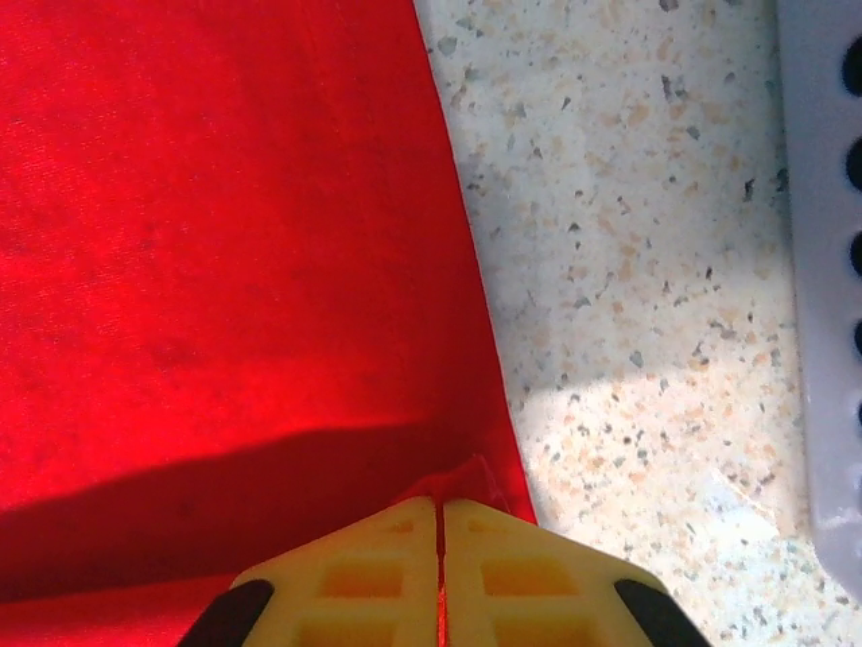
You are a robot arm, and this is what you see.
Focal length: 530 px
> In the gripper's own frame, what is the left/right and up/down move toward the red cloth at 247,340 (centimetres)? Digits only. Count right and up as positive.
[-4.0, 2.1]
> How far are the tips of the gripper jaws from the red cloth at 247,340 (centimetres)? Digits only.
5.4
